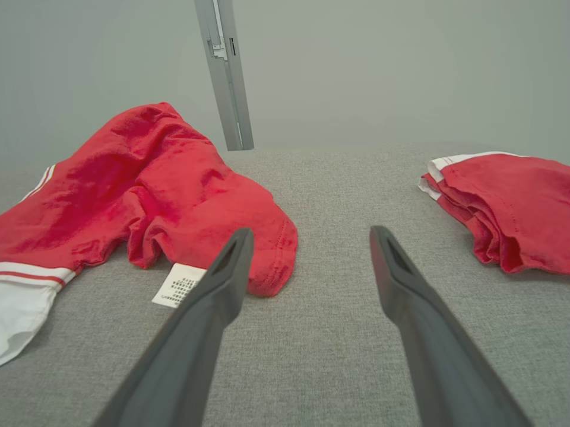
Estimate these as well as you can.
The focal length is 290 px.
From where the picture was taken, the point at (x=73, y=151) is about 819 mm away.
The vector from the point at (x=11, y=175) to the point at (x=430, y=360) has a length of 608 mm.
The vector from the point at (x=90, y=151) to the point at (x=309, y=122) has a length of 539 mm.
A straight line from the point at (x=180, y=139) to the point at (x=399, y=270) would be 329 mm long.
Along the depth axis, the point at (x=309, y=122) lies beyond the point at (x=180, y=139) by 393 mm.
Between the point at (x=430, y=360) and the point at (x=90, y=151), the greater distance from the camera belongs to the point at (x=90, y=151).
